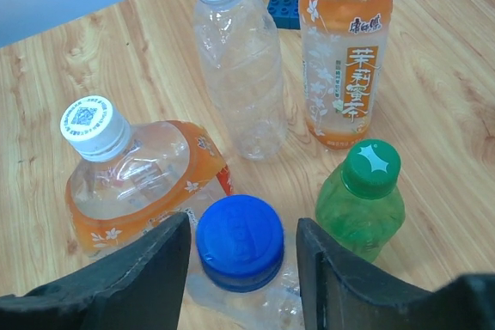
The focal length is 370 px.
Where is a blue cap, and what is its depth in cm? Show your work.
Pixel: (238, 227)
Edge pixels: (239, 195), (239, 291)
Span in pixels = 291 - 195 = 96 px
True span ≈ 3.2 cm
Depth = focal length × true span / span in pixels = 370 × 3.2 / 96 = 12.3 cm
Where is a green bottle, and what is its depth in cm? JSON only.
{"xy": [360, 205], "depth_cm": 22.2}
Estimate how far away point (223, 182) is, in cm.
26.4
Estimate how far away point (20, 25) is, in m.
0.536
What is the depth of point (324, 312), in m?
0.087
